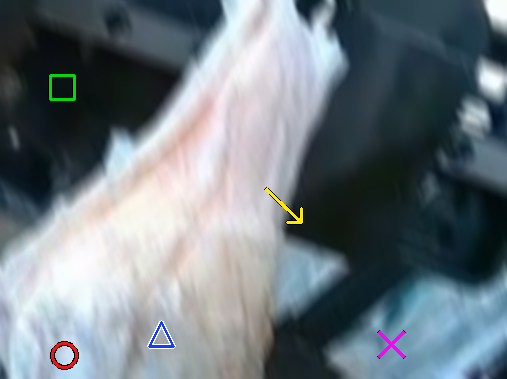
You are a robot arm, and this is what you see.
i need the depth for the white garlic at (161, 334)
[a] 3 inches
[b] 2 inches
[a]
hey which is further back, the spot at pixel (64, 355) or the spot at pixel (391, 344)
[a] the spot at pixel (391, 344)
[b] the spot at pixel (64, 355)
[a]
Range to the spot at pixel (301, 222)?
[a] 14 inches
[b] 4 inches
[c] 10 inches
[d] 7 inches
[d]
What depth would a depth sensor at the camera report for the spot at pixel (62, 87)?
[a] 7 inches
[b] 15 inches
[a]
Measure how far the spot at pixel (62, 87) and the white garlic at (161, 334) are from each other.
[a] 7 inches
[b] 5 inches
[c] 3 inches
[b]
